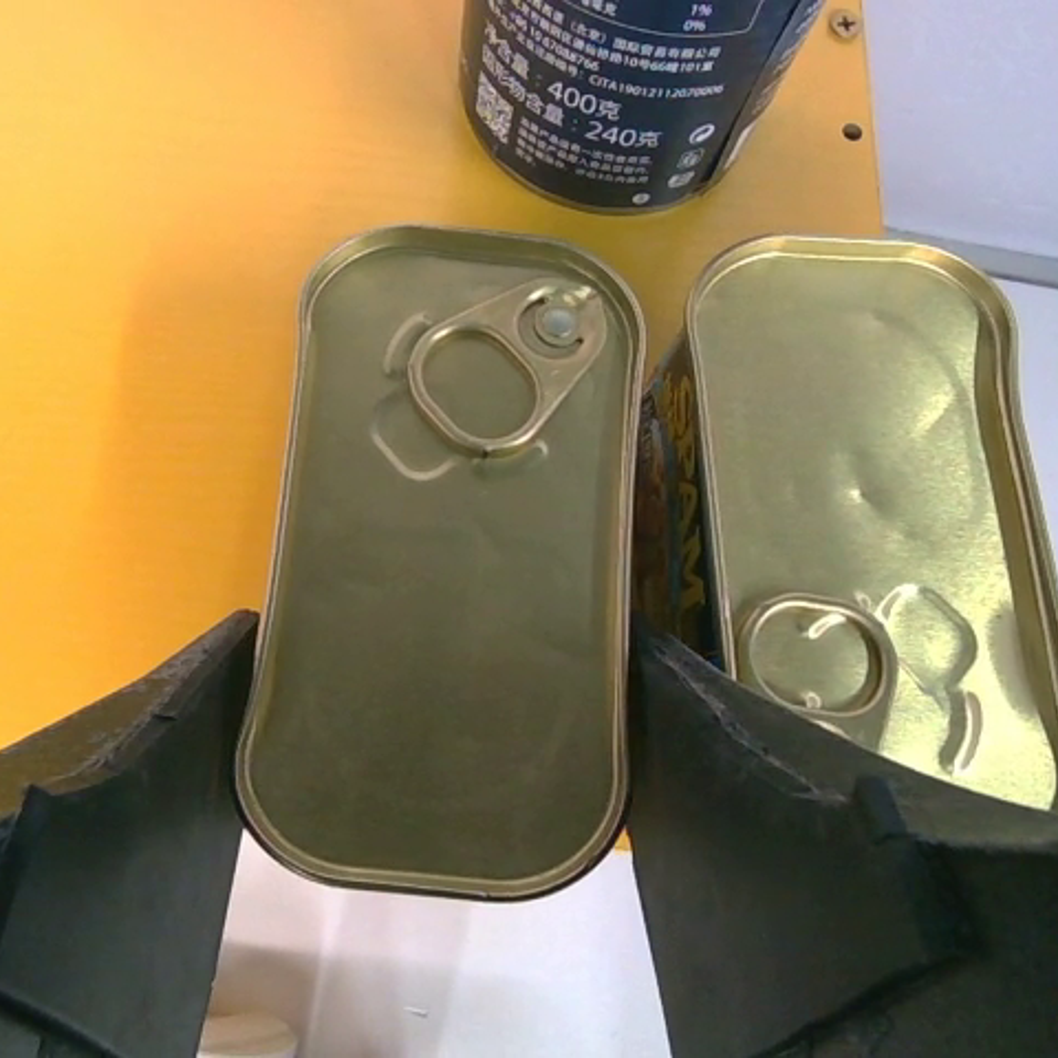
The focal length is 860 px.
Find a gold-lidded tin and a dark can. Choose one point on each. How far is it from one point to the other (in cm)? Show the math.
Gold-lidded tin: at (430, 748), depth ≈ 12.0 cm
Dark can: at (618, 104), depth ≈ 16.8 cm
Gap across the image ≈ 11.9 cm
Depth gap = 16.8 - 12.0 = 4.8 cm
Total distance = sqrt(gap across the image^2 + depth gap^2) = sqrt(11.9^2 + 4.8^2) = 12.8 cm
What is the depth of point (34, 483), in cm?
17.8
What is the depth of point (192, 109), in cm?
20.5
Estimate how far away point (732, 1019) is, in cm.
8.7
